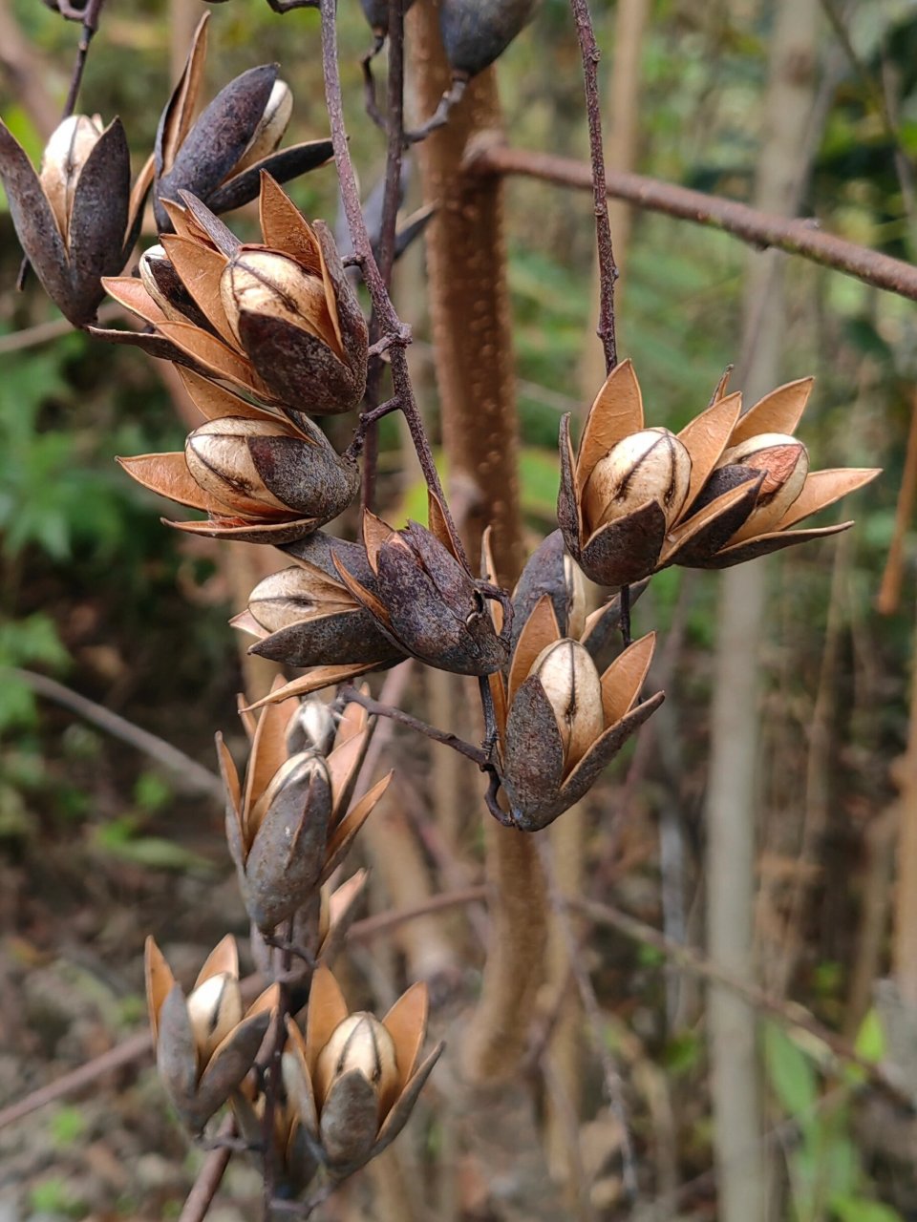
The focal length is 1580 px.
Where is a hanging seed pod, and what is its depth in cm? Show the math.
Location: (226, 138)
Edge pixels: (153, 200), (287, 92)
Span in the image = √((287 − 153)² + (200 − 92)²) = 172 px
True span ≈ 2.6 cm
Distance = focal length × true span / span in the image = 1580 × 2.6 / 172 = 23.9 cm
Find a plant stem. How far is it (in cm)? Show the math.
Location: (417, 726)
Edge pixels: (340, 688), (488, 760)
Span in the image = √((488 − 340)² + (760 − 688)²) = 165 px
True span ≈ 2.2 cm
Distance = focal length × true span / span in the image = 1580 × 2.2 / 165 = 21.1 cm
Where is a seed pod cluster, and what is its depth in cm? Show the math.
Location: (251, 369)
Edge pixels: (262, 179), (269, 541)
Span in the image = √((269 − 262)² + (541 − 179)²) = 362 px
True span ≈ 4.7 cm
Distance = focal length × true span / span in the image = 1580 × 4.7 / 362 = 20.5 cm
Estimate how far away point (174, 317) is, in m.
0.209
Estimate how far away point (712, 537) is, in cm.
20.9
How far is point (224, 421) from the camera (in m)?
0.210
